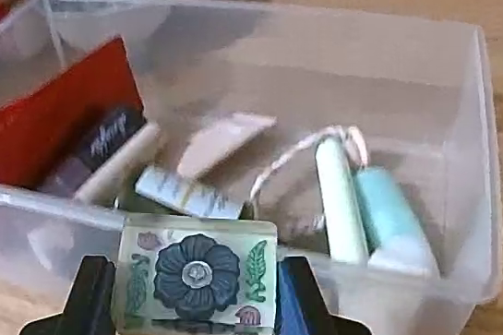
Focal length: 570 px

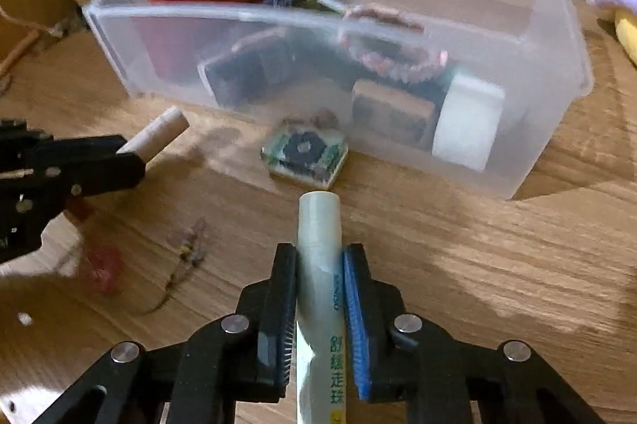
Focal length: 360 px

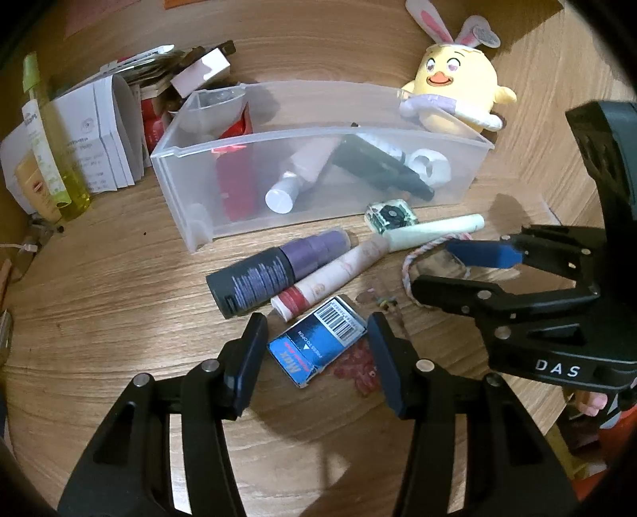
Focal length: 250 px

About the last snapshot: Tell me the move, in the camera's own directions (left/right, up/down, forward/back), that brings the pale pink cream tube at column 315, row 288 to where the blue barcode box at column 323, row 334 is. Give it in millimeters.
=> right by 5mm, then down by 23mm, then back by 11mm
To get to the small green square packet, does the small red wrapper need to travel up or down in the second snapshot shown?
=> up
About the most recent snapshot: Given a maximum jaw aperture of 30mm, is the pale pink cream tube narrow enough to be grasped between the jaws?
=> yep
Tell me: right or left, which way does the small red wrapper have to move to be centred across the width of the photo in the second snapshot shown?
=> right
